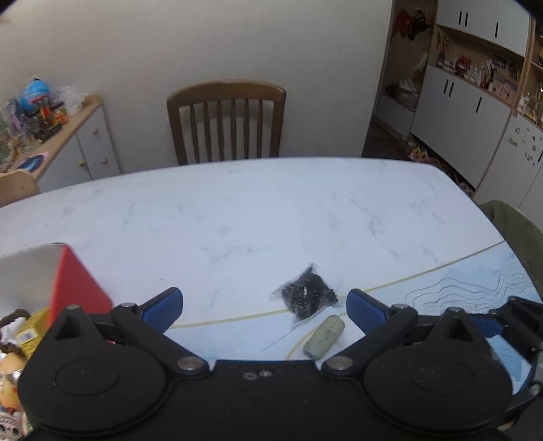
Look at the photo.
Compared with the spot at 415,66, the spot at 397,102 is farther from the lens by 0.399 m.
Compared with the spot at 228,203, the spot at 85,157 is farther from the lens by 0.281 m.
Compared with the spot at 347,434, the spot at 87,333 is farther from the lens by 0.027 m.
Measured from the camera, the spot at 310,182 is 0.428 m away.
The straight-line distance between the spot at 85,157 and the spot at 347,434 is 0.925 m.
As the crow flies, the spot at 397,102 to the spot at 228,203 is 2.702 m.
